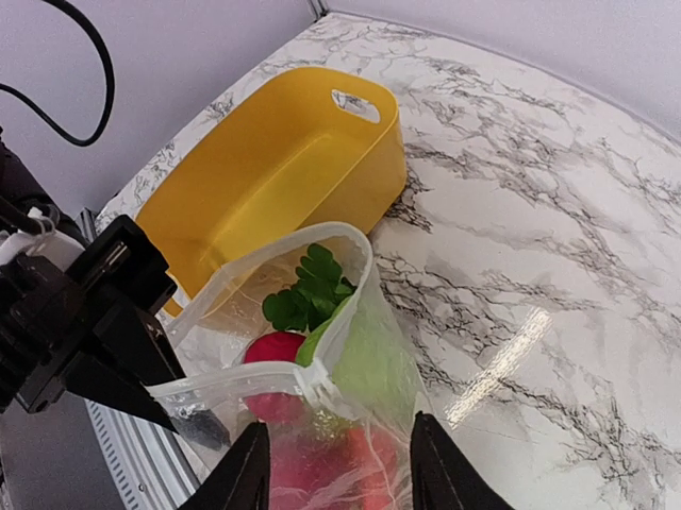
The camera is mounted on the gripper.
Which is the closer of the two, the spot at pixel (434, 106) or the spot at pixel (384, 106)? spot at pixel (384, 106)
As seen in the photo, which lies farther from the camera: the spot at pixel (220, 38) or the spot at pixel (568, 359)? spot at pixel (220, 38)
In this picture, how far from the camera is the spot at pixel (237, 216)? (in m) 0.493
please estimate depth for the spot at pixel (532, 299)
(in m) 0.317
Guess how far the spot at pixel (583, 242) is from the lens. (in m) 0.320
